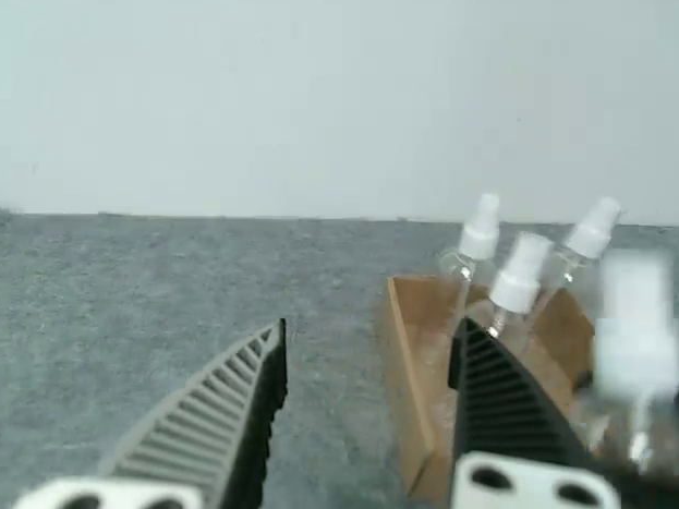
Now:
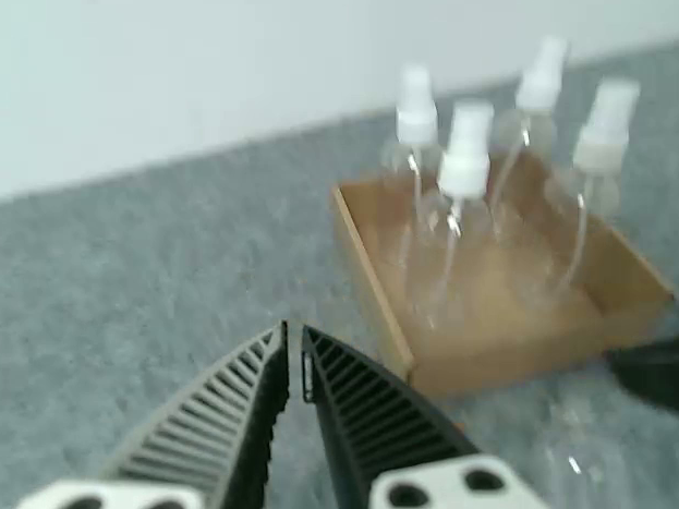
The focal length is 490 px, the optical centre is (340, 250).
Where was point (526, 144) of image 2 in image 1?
[569, 280]
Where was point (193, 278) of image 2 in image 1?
[240, 326]
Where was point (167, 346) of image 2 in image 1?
hidden
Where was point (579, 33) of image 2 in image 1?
[625, 199]
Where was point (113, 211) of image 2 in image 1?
[182, 250]
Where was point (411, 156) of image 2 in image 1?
[466, 266]
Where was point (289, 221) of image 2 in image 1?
[335, 297]
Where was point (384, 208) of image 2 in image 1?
[425, 307]
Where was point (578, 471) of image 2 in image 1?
out of view
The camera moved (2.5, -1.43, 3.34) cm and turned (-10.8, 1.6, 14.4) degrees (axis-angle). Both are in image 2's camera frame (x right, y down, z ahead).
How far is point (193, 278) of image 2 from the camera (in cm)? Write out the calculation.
Same point in image 1: (240, 326)
Lens distortion: small
Without the rotation = (240, 326) rotated by (10.8, -1.6, -14.4) degrees = (238, 258)
Parallax in x = 238 − 193 = 45 px
Pixels from centre = 238 − 340 = -102 px
Depth = (focal length × move right − pixels from centre × move ahead) ÷ parallax = (490 × 2.5 − (-102) × 3.34) ÷ 45 = (1225 − (-340.68)) ÷ 45 = 1565.68 ÷ 45 = 34.8 cm
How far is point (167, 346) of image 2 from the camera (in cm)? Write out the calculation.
Same point in image 1: hidden, so can't triangulate
Depth by eye ≈ 31.6 cm
